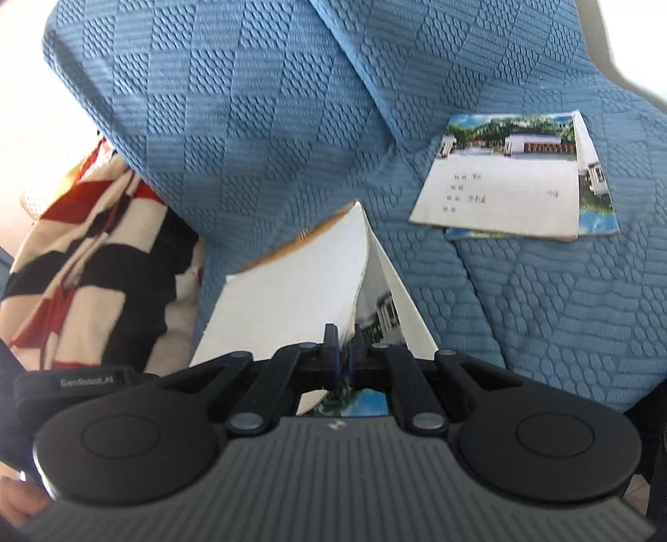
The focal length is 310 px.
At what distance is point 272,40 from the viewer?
0.971 feet

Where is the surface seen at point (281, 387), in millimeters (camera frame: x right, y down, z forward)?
(-14, 31, 70)

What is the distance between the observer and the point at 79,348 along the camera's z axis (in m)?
0.264

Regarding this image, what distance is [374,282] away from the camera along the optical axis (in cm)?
23.7

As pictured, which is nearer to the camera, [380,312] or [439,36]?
[380,312]

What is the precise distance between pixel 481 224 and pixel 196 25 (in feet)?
1.307

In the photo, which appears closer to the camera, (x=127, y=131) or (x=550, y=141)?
(x=550, y=141)

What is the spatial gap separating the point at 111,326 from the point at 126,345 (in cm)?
3.0

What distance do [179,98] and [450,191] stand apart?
1.189 ft

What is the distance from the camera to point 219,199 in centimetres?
44.7

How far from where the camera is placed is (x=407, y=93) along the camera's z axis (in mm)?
329

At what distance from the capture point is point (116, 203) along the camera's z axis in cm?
43.1

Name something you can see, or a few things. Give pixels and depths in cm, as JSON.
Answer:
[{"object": "blue sofa", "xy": [250, 125], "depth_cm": 38.0}]

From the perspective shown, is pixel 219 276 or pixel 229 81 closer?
pixel 229 81

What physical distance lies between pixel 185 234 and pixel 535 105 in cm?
58.1

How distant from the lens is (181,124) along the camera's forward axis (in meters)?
0.363

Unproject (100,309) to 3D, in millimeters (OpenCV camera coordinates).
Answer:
(-303, 66, 308)

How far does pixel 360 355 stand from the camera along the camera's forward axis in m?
0.098
